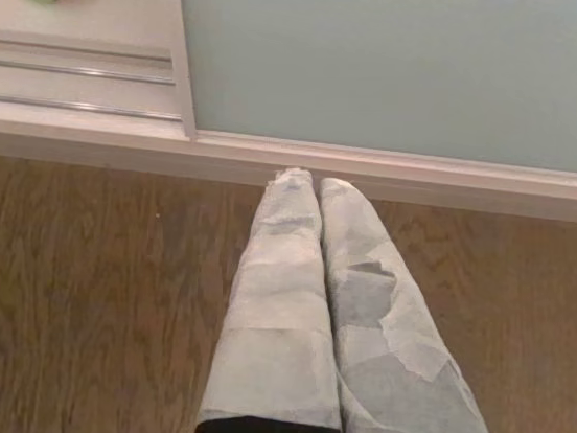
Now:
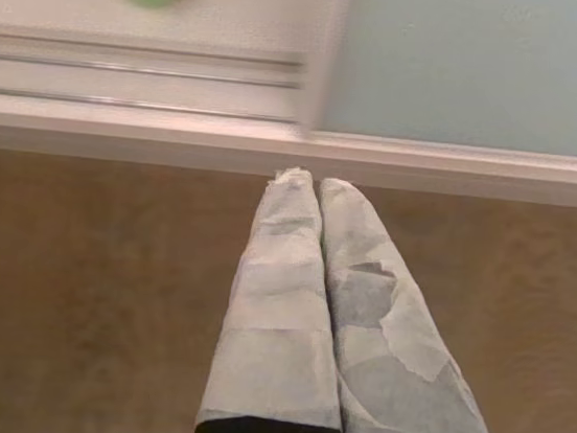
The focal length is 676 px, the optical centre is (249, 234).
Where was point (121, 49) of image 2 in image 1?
[12, 45]
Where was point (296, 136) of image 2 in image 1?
[180, 134]
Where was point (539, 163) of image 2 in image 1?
[427, 166]
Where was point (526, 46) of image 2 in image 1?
[377, 46]
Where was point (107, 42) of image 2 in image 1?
out of view
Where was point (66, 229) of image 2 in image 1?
out of view
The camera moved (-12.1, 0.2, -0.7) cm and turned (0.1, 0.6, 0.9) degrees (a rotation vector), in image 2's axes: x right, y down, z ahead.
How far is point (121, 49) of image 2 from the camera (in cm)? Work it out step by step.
Same point in image 1: (12, 45)
Lens distortion: small
Corrected for the turn = (12, 45) rotated by (-0.1, -0.6, -0.9) degrees = (1, 49)
Disparity in x = 1 − 121 = -120 px
Pixels from centre = 1 − 249 = -248 px
Depth = (focal length × move right − pixels from centre × move ahead) / disparity = (676 × (-12.1) − (-248) × (-0.7)) / (-120) = (-8179.6 − 173.6) / (-120) = -8353.2 / (-120) = 69.6 cm
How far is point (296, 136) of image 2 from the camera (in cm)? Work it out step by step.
Same point in image 1: (180, 134)
Lens distortion: small
Corrected for the turn = (180, 134) rotated by (-0.1, -0.6, -0.9) degrees = (171, 136)
Disparity in x = 171 − 296 = -125 px
Pixels from centre = 171 − 249 = -78 px
Depth = (focal length × move right − pixels from centre × move ahead) / disparity = (676 × (-12.1) − (-78) × (-0.7)) / (-125) = (-8179.6 − 54.6) / (-125) = -8234.2 / (-125) = 65.9 cm
